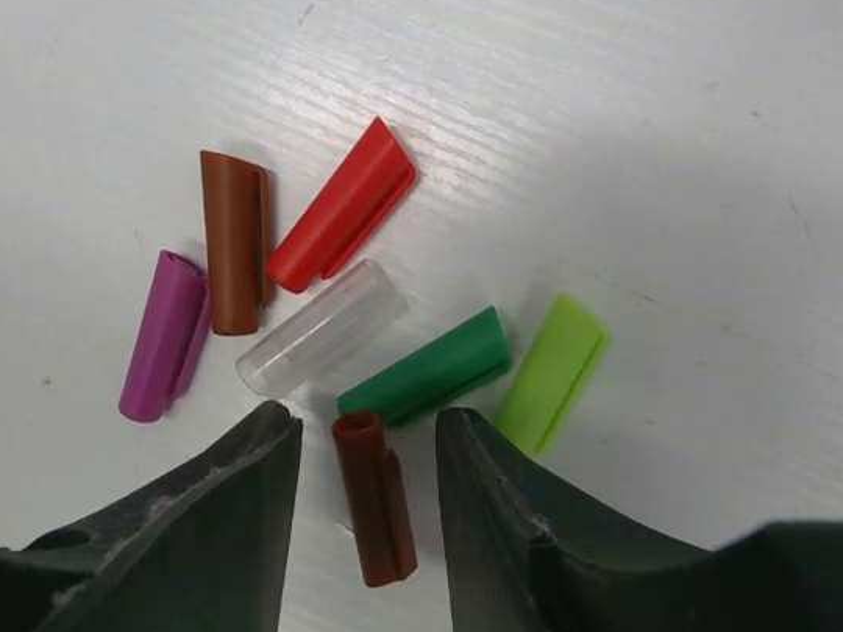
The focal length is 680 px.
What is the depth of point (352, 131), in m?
0.152
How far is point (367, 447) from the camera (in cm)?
14.7
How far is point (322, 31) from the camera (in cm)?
14.9
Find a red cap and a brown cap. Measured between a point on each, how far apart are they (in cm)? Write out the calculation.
Red cap: pixel (370, 183), depth ≈ 14.4 cm
Brown cap: pixel (238, 186), depth ≈ 15.0 cm
Offset in the image plane ≈ 3.0 cm
Depth offset = 15.0 − 14.4 = 0.6 cm
Straight-line distance = √(offset in the image plane² + depth offset²) = √(3.0² + 0.6²) = 3.1 cm
